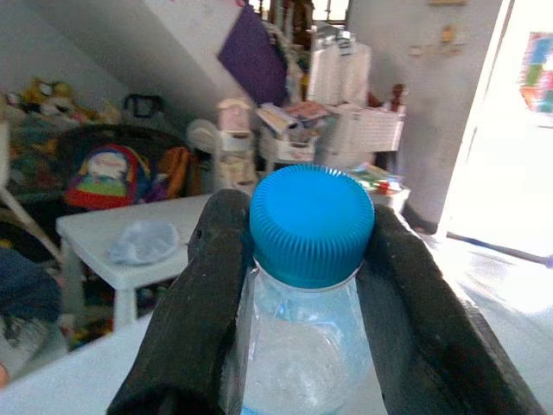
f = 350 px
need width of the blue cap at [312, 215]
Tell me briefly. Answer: I'd say 2.8 cm.
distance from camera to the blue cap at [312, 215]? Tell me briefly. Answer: Estimated at 8.0 cm.
